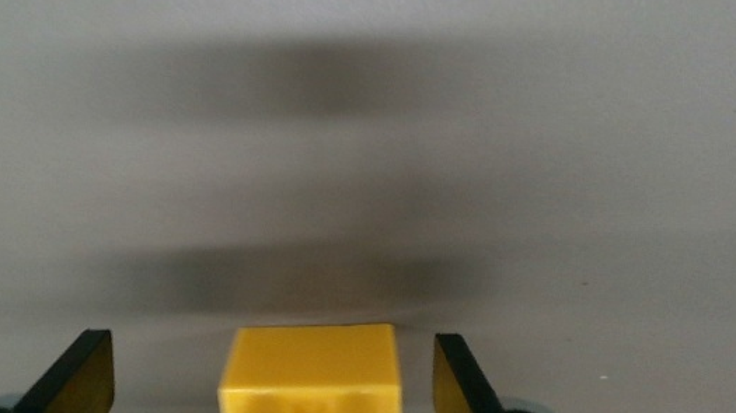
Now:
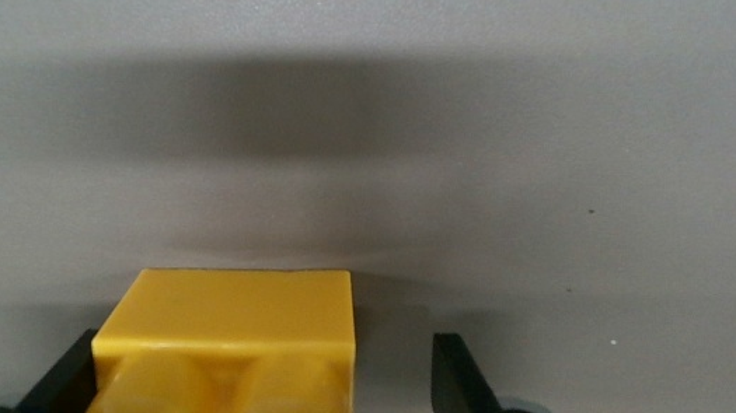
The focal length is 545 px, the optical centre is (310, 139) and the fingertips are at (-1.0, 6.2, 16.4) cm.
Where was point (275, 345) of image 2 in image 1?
[343, 389]
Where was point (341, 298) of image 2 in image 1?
[385, 348]
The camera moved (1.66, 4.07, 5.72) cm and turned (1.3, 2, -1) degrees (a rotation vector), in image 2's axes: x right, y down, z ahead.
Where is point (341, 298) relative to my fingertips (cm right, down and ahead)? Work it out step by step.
Same point in image 1: (385, 348)
Lens distortion: small
With the camera's turn undone = (385, 348) rotated by (-1.3, -2, 1) degrees = (363, 363)
Parallax in y = 363 − 298 = 65 px
Pixels from centre = 363 − 139 = 224 px
Depth = (focal length × move down − pixels from centre × move ahead) ÷ parallax = (545 × 4.07 − 224 × 5.72) ÷ 65 = (2218.15 − 1281.28) ÷ 65 = 936.87 ÷ 65 = 14.4 cm
Right of the camera = (x − centre x) × depth ÷ focal length = (341 − 310) × 14.4 ÷ 545 = 0.8 cm
Down from the camera = (y − centre y) × depth ÷ focal length = (298 − 139) × 14.4 ÷ 545 = 4.2 cm
Offset = (right, down, depth) − fingertips = (0.8, 4.2, 14.4) − (-1.0, 6.2, 16.4) = (1.8, -2.0, -2.0) cm
Between the fingers? no
